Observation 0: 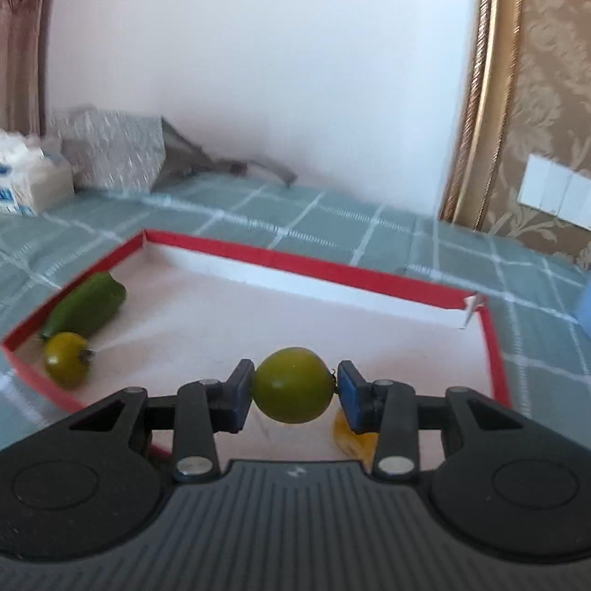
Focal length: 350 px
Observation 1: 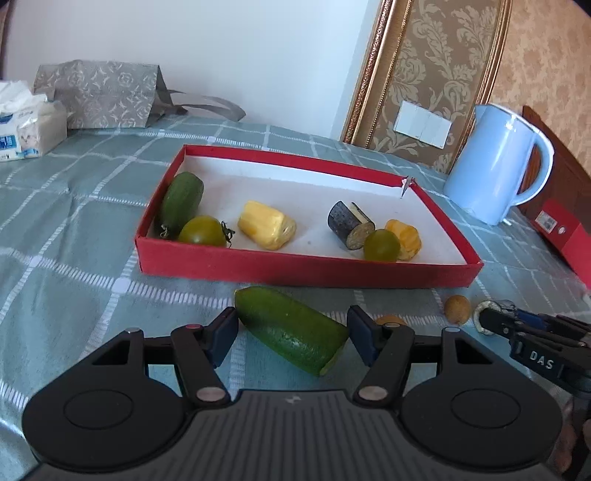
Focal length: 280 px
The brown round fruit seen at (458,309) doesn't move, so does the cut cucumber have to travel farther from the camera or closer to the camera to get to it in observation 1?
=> Farther
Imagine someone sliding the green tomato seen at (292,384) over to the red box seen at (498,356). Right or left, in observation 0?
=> Right
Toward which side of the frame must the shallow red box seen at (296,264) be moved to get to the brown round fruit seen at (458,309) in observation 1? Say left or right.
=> Right
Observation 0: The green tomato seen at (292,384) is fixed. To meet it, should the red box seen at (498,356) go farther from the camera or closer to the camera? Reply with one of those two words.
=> Closer
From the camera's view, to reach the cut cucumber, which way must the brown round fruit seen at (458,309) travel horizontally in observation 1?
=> Left
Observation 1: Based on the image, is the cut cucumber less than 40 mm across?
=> Yes
